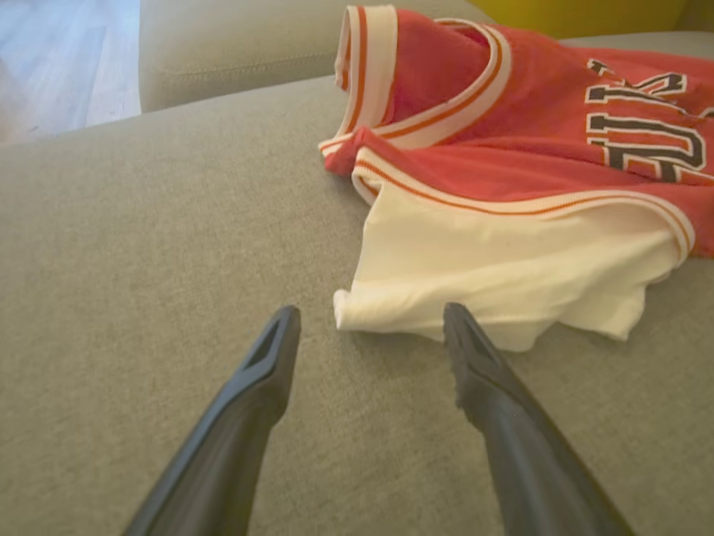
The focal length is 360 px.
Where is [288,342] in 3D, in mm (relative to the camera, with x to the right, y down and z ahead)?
(-17, 19, 92)

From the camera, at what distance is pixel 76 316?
0.496 ft

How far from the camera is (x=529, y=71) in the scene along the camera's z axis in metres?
0.190

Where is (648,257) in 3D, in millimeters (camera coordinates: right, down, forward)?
(113, -4, 134)

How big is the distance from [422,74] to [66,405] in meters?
0.210

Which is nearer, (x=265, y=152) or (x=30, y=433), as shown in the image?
(x=30, y=433)

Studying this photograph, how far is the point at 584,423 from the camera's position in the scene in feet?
0.394

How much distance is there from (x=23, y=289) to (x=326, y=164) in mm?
153

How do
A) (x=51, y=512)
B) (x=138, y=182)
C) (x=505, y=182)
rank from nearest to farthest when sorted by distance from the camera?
(x=51, y=512) → (x=505, y=182) → (x=138, y=182)

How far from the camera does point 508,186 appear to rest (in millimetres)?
172

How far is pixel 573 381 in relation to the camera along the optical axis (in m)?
0.129

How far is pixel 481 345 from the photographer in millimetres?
85

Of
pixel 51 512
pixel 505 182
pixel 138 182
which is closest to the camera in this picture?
pixel 51 512

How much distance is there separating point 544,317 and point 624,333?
0.037 meters

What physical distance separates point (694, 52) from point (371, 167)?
18.91 inches

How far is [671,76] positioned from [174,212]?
299 mm

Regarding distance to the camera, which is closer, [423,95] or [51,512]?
[51,512]

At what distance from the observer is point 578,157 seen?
18.4 cm

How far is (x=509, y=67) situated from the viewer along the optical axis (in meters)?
0.187

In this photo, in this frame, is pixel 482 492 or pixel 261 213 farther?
pixel 261 213

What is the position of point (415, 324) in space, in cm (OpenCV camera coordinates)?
(2.1, 2.0, 12.8)

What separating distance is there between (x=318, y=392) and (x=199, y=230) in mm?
105

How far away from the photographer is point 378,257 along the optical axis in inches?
5.58
